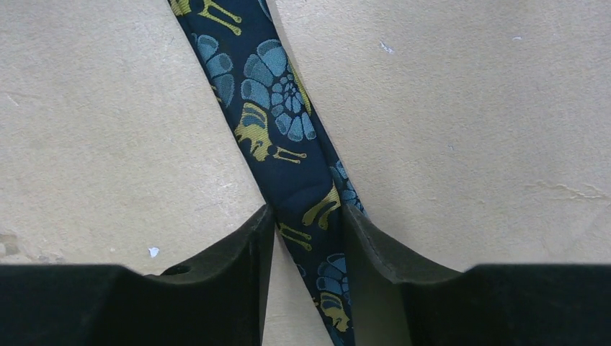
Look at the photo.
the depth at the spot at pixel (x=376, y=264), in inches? 3.0 inches
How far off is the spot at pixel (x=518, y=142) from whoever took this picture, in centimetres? 14.9 centimetres
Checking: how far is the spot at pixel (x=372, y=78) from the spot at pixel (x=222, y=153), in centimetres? 7.9 centimetres
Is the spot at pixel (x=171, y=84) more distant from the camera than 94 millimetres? Yes
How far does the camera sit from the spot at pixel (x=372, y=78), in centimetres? 14.3 centimetres
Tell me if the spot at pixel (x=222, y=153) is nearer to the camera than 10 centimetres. No
